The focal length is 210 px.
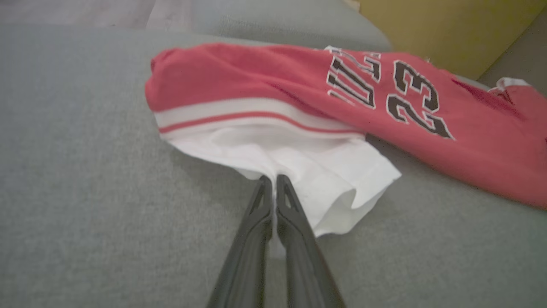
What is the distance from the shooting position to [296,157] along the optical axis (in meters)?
0.135

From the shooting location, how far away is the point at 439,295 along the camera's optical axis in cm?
12.0

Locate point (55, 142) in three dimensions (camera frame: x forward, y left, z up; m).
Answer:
(0.123, 0.135, 0.013)

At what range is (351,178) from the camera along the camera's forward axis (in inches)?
5.38

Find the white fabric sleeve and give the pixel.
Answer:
[324,170]

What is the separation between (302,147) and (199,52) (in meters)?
0.089

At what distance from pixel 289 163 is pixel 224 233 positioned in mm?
55

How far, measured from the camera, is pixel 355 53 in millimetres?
208

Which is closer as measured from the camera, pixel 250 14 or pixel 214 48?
pixel 214 48

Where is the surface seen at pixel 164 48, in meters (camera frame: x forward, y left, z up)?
(0.223, 0.119, 0.126)

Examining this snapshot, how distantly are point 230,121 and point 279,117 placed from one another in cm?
3.3

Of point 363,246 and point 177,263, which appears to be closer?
point 177,263

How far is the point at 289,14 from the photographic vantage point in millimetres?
507

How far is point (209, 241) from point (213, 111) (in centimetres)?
7.8

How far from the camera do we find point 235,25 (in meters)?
0.459

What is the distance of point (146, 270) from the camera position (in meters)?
0.095

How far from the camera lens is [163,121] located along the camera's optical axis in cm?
12.7

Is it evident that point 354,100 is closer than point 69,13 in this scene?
Yes
